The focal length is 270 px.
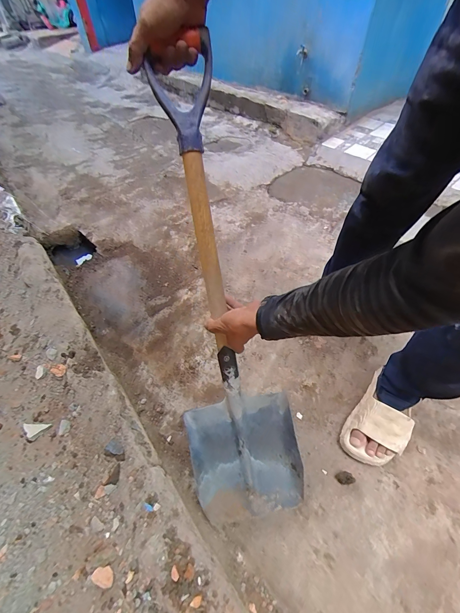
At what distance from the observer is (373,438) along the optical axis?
2.125ft

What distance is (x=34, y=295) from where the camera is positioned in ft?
2.717

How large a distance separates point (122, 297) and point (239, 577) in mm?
848

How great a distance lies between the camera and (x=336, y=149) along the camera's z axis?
1.594 m

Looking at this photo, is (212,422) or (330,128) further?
(330,128)

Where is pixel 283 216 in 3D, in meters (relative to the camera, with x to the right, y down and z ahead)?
(0.266, -0.449, 1.365)

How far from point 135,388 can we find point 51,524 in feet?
1.088

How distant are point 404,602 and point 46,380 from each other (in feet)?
2.896

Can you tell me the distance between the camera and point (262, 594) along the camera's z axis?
0.522 meters

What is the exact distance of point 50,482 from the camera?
558 mm

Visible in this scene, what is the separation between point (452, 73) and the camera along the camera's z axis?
40.2cm

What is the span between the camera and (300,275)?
108.8 centimetres

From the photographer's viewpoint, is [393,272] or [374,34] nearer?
[393,272]

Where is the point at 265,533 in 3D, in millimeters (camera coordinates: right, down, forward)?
(76, 483, 582)

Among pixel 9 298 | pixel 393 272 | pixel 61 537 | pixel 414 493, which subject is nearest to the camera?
pixel 393 272

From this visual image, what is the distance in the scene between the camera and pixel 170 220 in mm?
1352

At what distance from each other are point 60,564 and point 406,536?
664 mm

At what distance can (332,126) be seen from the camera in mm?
1660

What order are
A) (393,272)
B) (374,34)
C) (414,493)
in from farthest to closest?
(374,34)
(414,493)
(393,272)

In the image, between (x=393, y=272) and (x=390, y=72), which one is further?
(x=390, y=72)

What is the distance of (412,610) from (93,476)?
0.656 meters

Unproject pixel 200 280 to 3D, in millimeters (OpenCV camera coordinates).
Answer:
(-115, -100, 1071)

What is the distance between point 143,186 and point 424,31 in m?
1.960
